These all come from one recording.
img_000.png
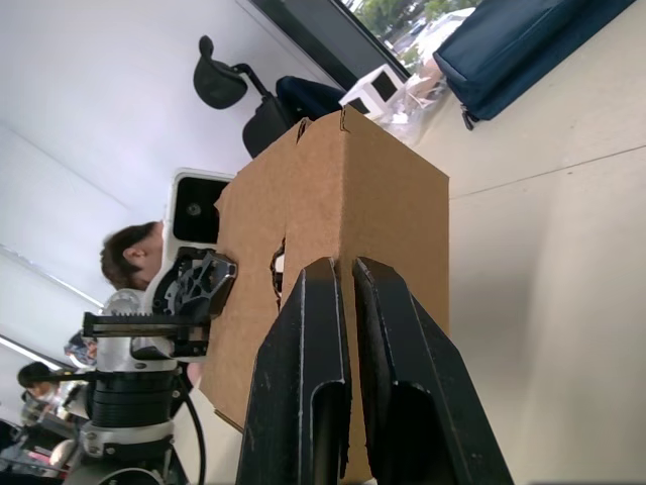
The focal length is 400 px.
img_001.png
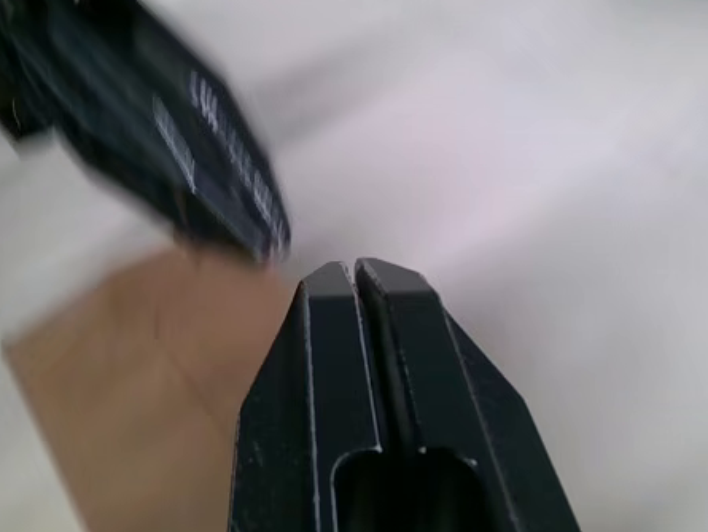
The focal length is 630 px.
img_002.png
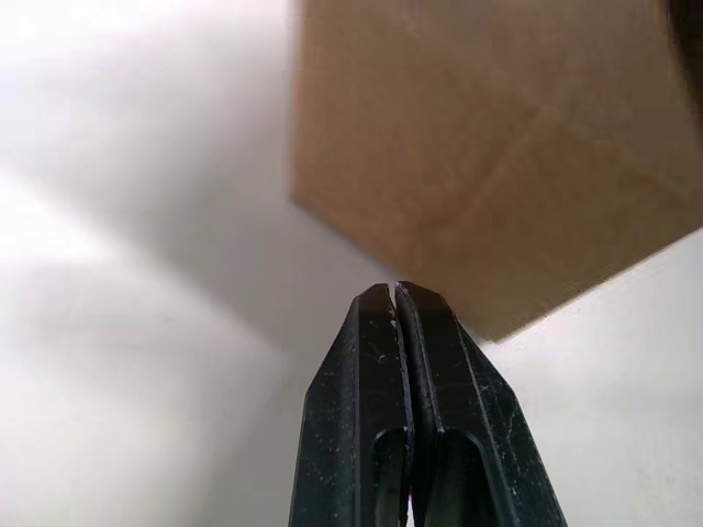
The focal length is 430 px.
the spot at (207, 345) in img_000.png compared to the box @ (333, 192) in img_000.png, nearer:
the box @ (333, 192) in img_000.png
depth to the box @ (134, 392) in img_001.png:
0.169 metres
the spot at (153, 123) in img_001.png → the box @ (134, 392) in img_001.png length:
0.083 metres
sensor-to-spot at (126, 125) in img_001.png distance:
0.121 metres
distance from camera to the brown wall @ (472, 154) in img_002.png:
0.066 metres
